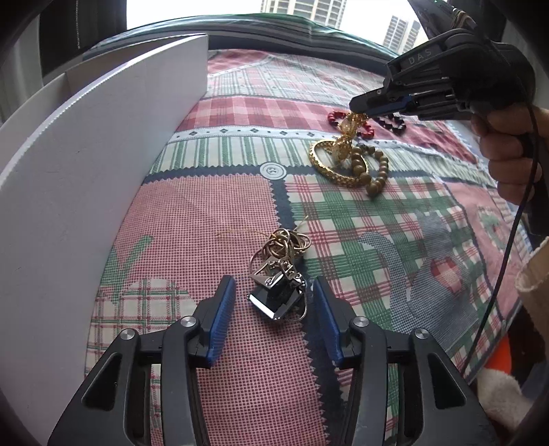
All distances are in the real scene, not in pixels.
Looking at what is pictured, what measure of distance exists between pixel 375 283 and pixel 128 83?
0.226 m

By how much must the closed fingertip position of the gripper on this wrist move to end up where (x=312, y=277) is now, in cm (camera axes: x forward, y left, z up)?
(0.4, -2.6, 0.2)

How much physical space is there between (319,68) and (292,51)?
0.345ft

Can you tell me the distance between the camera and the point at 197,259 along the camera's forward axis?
0.128 m

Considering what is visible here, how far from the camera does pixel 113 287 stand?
106mm

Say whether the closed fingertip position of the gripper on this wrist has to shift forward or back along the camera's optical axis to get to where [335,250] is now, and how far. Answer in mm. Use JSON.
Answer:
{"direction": "forward", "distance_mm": 19}

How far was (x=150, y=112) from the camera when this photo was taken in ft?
0.455

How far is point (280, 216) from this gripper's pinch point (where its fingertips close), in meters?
0.051

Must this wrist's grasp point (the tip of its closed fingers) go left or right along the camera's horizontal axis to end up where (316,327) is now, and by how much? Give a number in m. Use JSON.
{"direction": "right", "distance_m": 0.026}

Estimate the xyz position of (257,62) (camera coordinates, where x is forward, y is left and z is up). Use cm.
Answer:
(39.1, 3.6, 38.9)

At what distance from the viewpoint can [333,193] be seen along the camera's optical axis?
18.0 centimetres

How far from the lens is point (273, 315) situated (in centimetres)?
10.6

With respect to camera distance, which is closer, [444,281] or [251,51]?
[444,281]

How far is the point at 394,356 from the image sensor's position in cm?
6.1

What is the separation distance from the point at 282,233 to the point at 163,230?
82 mm

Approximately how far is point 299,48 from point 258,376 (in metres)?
0.692

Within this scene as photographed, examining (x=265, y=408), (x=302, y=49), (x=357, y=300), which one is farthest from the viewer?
(x=302, y=49)

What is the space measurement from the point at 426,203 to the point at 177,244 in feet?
0.826

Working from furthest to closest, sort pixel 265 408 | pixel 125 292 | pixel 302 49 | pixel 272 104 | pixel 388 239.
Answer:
pixel 302 49 → pixel 272 104 → pixel 388 239 → pixel 125 292 → pixel 265 408

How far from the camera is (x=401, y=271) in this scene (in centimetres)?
14.4

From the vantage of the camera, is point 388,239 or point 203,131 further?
point 203,131

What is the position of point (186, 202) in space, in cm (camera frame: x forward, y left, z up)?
(15.1, 6.5, 1.9)

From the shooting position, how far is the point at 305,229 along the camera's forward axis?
0.155 m

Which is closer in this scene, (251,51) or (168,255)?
(168,255)

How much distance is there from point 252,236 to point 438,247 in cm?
18.2

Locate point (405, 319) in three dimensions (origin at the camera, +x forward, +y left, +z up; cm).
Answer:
(11.9, -9.5, -6.6)

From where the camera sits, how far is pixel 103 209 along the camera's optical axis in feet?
0.350
